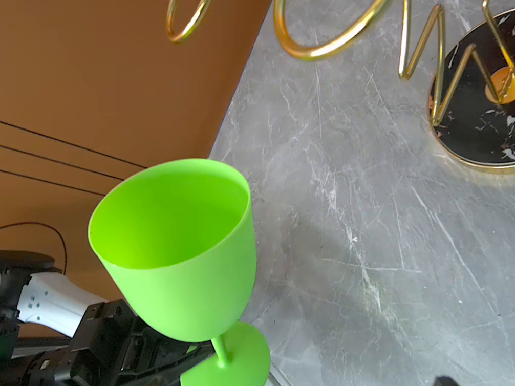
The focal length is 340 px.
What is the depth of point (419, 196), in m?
0.39
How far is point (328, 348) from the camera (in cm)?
42.3
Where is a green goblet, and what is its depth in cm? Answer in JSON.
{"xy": [190, 261], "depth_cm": 16.7}
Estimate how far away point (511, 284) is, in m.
0.31
